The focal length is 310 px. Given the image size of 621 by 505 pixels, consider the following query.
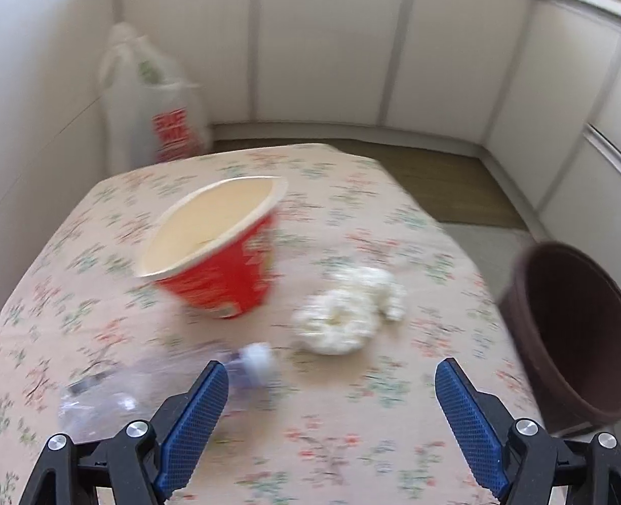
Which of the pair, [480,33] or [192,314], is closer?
[192,314]

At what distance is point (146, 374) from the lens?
193 millimetres

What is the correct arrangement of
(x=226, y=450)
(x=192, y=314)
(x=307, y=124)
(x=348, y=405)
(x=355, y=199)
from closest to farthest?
(x=226, y=450) < (x=348, y=405) < (x=192, y=314) < (x=355, y=199) < (x=307, y=124)

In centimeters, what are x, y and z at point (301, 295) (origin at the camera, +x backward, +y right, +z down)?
(-30.0, -0.9, 4.2)

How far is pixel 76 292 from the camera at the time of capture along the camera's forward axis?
0.929 feet

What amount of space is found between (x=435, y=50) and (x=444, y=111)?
0.226m

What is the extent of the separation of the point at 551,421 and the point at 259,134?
1.042 meters

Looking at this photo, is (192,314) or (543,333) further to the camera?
(543,333)

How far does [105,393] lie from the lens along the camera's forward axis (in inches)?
7.06

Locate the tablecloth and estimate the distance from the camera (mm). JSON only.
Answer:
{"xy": [348, 461], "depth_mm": 199}

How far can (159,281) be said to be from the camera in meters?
0.212

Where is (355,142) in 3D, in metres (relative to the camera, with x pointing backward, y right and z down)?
(-1.034, 0.152, -0.384)

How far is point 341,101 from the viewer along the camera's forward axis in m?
0.899

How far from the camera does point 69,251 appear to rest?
0.324m

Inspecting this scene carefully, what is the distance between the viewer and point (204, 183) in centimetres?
41.2

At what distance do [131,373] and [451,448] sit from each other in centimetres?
26.5

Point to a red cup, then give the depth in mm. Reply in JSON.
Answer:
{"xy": [222, 258], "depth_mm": 226}

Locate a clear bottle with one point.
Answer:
(151, 395)

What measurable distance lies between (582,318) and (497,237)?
18.06 inches

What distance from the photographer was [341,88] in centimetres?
86.3
